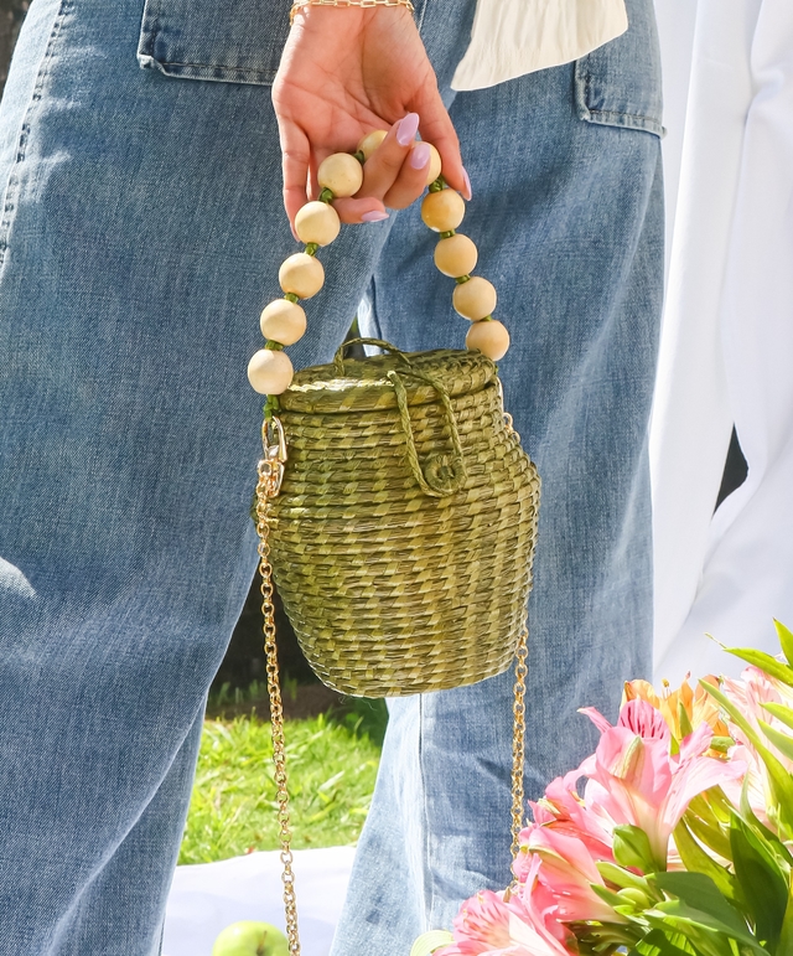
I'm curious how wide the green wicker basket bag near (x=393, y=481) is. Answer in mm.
144 mm
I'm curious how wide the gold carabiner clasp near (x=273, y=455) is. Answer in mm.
12 mm
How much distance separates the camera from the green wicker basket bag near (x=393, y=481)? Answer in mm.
799 mm
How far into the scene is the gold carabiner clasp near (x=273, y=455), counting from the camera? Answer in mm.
813 mm
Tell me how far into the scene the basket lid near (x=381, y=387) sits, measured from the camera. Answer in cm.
80.4 cm
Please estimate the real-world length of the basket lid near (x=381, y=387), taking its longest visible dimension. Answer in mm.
114 mm
